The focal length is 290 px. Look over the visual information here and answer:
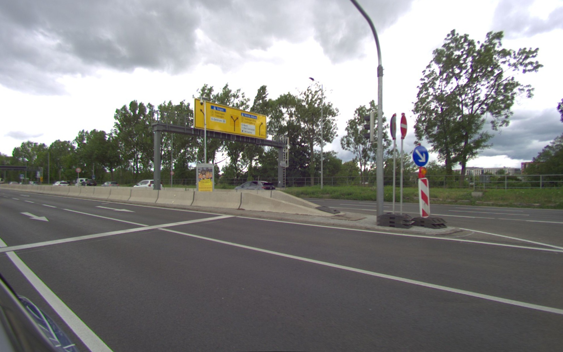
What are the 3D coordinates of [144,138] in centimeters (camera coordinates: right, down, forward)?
(-2813, -756, 6201)

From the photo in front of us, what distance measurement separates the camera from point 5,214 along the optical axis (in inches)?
674

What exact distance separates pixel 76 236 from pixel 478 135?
31.4 meters

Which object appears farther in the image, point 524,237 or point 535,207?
point 535,207

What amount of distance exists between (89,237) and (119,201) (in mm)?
12712

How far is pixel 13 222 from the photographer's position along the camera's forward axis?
13664 mm

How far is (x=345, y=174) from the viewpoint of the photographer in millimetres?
42582

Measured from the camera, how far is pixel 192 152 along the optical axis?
6431 cm

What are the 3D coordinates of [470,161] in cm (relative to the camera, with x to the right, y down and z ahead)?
(1827, -122, 2764)

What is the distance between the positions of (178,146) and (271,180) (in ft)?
74.7

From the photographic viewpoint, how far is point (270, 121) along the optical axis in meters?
40.4

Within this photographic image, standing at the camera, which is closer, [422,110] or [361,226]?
[361,226]

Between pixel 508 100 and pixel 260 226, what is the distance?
26879mm

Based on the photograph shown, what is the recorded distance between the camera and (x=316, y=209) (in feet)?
38.0

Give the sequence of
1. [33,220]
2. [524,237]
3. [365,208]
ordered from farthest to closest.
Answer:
[365,208]
[33,220]
[524,237]

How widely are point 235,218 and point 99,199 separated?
1682 centimetres

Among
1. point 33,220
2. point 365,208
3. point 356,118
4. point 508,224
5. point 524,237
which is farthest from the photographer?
point 356,118

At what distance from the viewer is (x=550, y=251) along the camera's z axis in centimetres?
564

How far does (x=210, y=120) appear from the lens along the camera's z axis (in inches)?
1033

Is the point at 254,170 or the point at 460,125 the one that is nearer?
the point at 460,125

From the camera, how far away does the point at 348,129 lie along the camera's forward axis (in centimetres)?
3526

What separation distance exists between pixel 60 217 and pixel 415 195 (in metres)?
23.9

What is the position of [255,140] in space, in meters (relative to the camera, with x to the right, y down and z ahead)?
(-2.29, -3.49, 30.54)
